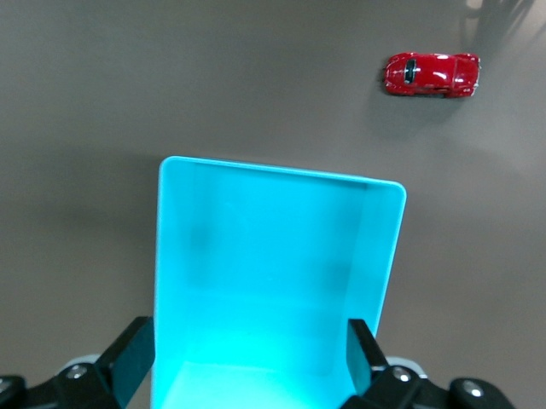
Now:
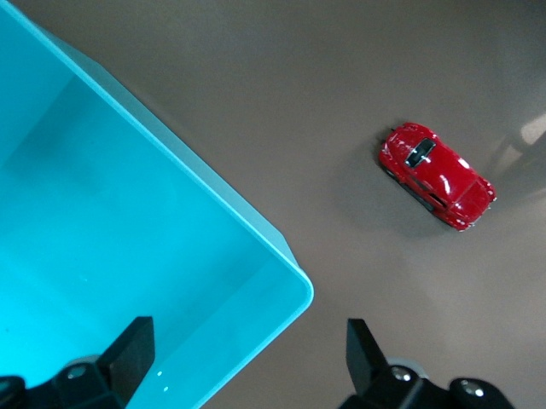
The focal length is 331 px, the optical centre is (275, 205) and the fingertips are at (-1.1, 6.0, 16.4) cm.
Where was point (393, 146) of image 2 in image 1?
[392, 78]
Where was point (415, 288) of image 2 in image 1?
[469, 150]
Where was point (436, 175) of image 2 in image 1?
[430, 74]
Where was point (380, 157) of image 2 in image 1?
[388, 89]
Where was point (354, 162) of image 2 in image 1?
[374, 104]
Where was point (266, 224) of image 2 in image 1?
[350, 175]
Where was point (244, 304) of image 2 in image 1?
[368, 229]
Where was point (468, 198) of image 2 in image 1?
[460, 72]
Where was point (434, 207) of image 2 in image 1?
[443, 93]
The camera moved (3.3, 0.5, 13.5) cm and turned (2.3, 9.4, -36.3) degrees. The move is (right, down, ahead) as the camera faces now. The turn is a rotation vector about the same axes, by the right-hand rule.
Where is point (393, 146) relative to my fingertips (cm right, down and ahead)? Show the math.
Match in image 1: (392, 78)
Lens distortion: small
Without the rotation = (392, 78) rotated by (-2.3, -9.4, 36.3) degrees = (380, 170)
Parallax in y = 170 - 146 = 24 px
Pixels from centre = 170 - 205 = -35 px
Depth = (focal length × move down - pixels from centre × move ahead) / parallax = (331 × 0.5 - (-35) × 13.5) / 24 = (165.5 - (-472.5)) / 24 = 638 / 24 = 26.6 cm
Right of the camera = (x - centre x) × depth / focal length = (393 - 275) × 26.6 / 331 = 9.5 cm
Down from the camera = (y - centre y) × depth / focal length = (146 - 205) × 26.6 / 331 = -4.7 cm
From the fingertips = (right, down, depth) - fingertips = (9.5, -4.7, 26.6) - (-1.1, 6.0, 16.4) = (10.6, -10.7, 10.2) cm
Between the fingers? no
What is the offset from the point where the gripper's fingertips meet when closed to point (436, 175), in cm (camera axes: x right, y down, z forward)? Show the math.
Match in image 1: (430, 74)
Lens distortion: small
Without the rotation = (430, 74) rotated by (-2.3, -9.4, 36.3) degrees = (409, 188)
Parallax in x = 409 - 436 = -27 px
Pixels from centre = 409 - 275 = 134 px
Depth = (focal length × move right - pixels from centre × move ahead) / parallax = (331 × 3.3 - 134 × 13.5) / (-27) = (1092.3 - 1809) / (-27) = -716.7 / (-27) = 26.5 cm
Right of the camera = (x - centre x) × depth / focal length = (436 - 275) × 26.5 / 331 = 12.9 cm
Down from the camera = (y - centre y) × depth / focal length = (175 - 205) × 26.5 / 331 = -2.4 cm
From the fingertips = (right, down, depth) - fingertips = (12.9, -2.4, 26.5) - (-1.1, 6.0, 16.4) = (14.0, -8.4, 10.1) cm
Between the fingers? no
